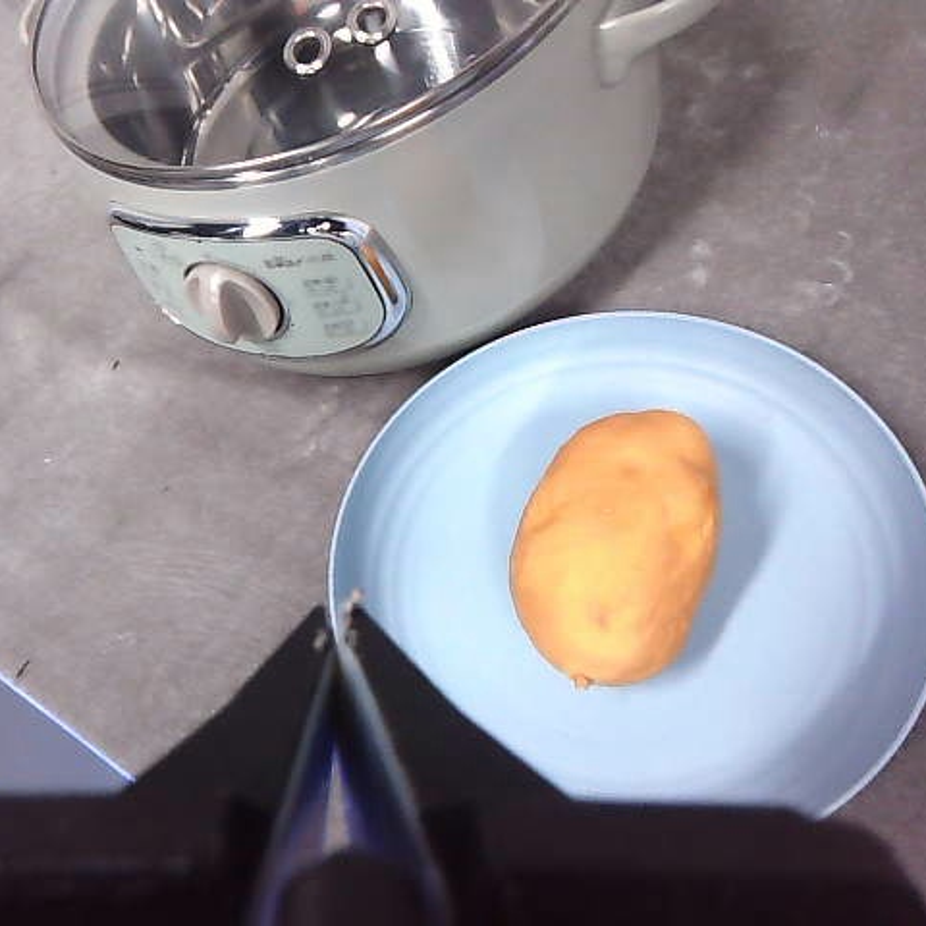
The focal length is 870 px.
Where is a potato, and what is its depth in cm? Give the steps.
Pixel: (620, 525)
Edges: (572, 677), (661, 412)
Size in pixels = √((661 − 572)² + (677 − 412)²) = 280 px
Physical size ≈ 9.1 cm
Depth = focal length × physical size ÷ size in pixels = 870 × 9.1 ÷ 280 = 28.3 cm
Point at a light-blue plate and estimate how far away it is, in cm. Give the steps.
Pixel: (795, 689)
Edges: (435, 380), (901, 739)
Size in pixels = √((901 − 435)² + (739 − 380)²) = 588 px
Physical size ≈ 19.7 cm
Depth = focal length × physical size ÷ size in pixels = 870 × 19.7 ÷ 588 = 29.1 cm
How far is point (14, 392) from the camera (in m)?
0.47
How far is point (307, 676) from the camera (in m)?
0.10
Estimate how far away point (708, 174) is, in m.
0.39
